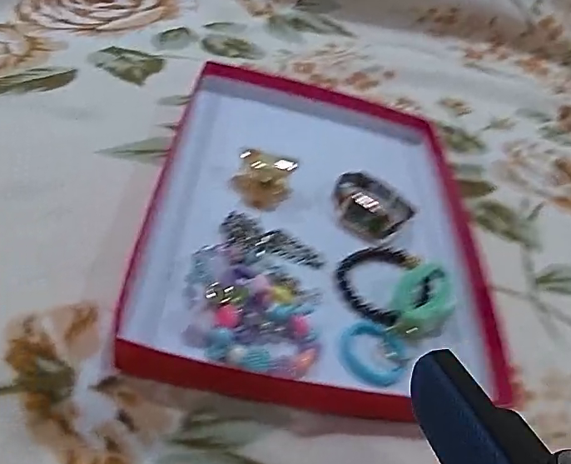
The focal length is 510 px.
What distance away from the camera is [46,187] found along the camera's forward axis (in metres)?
0.323

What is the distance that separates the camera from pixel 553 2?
0.599m

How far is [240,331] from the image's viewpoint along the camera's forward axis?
257mm

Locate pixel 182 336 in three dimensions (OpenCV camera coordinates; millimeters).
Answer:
(-52, 54, 257)

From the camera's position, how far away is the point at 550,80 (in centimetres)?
61.7

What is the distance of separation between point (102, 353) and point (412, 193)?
27.2 centimetres

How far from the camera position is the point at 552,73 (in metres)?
0.625

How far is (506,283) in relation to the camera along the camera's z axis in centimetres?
35.6

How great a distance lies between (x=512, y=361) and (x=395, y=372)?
0.290 feet

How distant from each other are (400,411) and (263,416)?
69 millimetres

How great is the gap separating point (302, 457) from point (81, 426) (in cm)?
10.8

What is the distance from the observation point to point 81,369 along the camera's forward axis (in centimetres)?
23.2

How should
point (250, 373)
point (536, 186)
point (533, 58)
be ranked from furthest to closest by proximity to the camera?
point (533, 58)
point (536, 186)
point (250, 373)

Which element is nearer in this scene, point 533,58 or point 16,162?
point 16,162

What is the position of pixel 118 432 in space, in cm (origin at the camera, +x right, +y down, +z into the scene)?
(-7.7, 9.8, 22.5)

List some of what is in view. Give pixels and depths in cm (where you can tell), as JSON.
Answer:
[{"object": "watch-like band", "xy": [372, 207]}, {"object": "blue ring tie", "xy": [368, 347]}, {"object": "gold brooch", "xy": [264, 177], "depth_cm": 34.0}, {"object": "shallow red box", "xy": [171, 176]}, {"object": "dark hair clip", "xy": [272, 239], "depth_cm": 32.5}, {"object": "black beaded bracelet", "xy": [364, 281]}]

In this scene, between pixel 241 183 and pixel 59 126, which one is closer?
pixel 241 183

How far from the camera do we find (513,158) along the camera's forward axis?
476 mm
